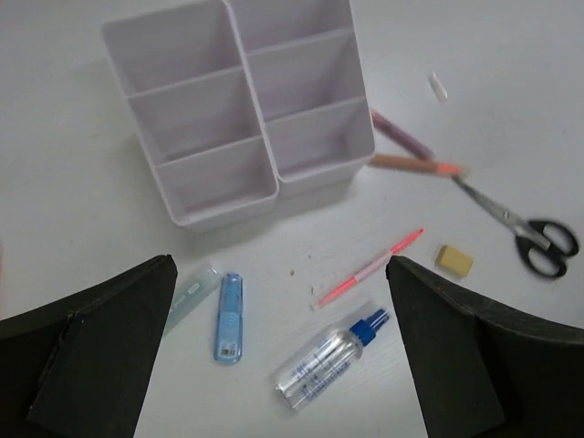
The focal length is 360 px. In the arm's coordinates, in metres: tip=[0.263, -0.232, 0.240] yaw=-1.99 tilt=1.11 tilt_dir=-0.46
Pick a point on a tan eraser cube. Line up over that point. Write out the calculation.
Tan eraser cube: pixel (451, 259)
Where the gripper would land: (271, 286)
Offset right in the image ≈ 0.187 m
Offset up in the image ≈ 0.025 m
Image right, in the arm's axes = (cos(yaw), sin(yaw)) = (cos(-1.99), sin(-1.99)) = (-0.407, -0.913)
Image up, in the arm's axes = (-sin(yaw), cos(yaw)) = (0.913, -0.407)
Move = offset right * image right + offset up * image up = 0.187 * (-0.407, -0.913) + 0.025 * (0.913, -0.407) = (-0.053, -0.181) m
Target = tip + move = (0.263, -0.232) + (-0.053, -0.181) = (0.210, -0.413) m
Distance to move = sqrt((-0.053)^2 + (-0.181)^2) = 0.189 m
Lined up before the move (within 0.02 m)? 0.189 >= 0.02, so no
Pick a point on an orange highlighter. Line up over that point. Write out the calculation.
Orange highlighter: pixel (411, 239)
Where the gripper would land: (271, 286)
Offset right in the image ≈ 0.148 m
Offset up in the image ≈ 0.047 m
Image right, in the arm's axes = (cos(yaw), sin(yaw)) = (cos(-1.99), sin(-1.99)) = (-0.407, -0.913)
Image up, in the arm's axes = (-sin(yaw), cos(yaw)) = (0.913, -0.407)
Move = offset right * image right + offset up * image up = 0.148 * (-0.407, -0.913) + 0.047 * (0.913, -0.407) = (-0.017, -0.154) m
Target = tip + move = (0.263, -0.232) + (-0.017, -0.154) = (0.246, -0.386) m
Distance to move = sqrt((-0.017)^2 + (-0.154)^2) = 0.155 m
Lined up before the move (within 0.02 m)? 0.155 >= 0.02, so no
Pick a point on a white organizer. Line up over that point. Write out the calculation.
White organizer: pixel (244, 90)
Where the gripper would land: (271, 286)
Offset right in the image ≈ -0.027 m
Offset up in the image ≈ 0.158 m
Image right, in the arm's axes = (cos(yaw), sin(yaw)) = (cos(-1.99), sin(-1.99)) = (-0.407, -0.913)
Image up, in the arm's axes = (-sin(yaw), cos(yaw)) = (0.913, -0.407)
Move = offset right * image right + offset up * image up = -0.027 * (-0.407, -0.913) + 0.158 * (0.913, -0.407) = (0.155, -0.040) m
Target = tip + move = (0.263, -0.232) + (0.155, -0.040) = (0.418, -0.272) m
Distance to move = sqrt(0.155^2 + (-0.040)^2) = 0.160 m
Lined up before the move (within 0.02 m)? 0.160 >= 0.02, so no
